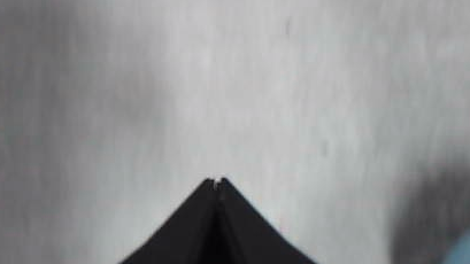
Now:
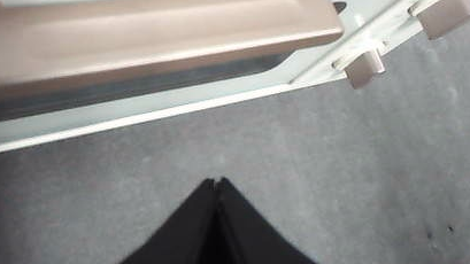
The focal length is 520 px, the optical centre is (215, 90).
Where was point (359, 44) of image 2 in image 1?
out of view
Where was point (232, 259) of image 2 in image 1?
on the gripper
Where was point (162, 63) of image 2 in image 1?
out of view
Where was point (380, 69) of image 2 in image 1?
out of view
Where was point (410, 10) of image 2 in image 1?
out of view
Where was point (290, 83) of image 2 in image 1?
out of view
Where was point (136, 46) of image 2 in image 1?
out of view
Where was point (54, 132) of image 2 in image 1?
out of view
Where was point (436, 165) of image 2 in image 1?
out of view
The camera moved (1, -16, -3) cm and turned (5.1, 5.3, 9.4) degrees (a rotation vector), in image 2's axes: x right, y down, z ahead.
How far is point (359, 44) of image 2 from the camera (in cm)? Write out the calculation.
Match in image 1: out of view, so can't triangulate
Depth ≈ 32.1 cm
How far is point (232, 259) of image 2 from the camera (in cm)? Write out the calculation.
Match in image 1: it moves with the camera, so can't triangulate
Depth ≈ 9.6 cm
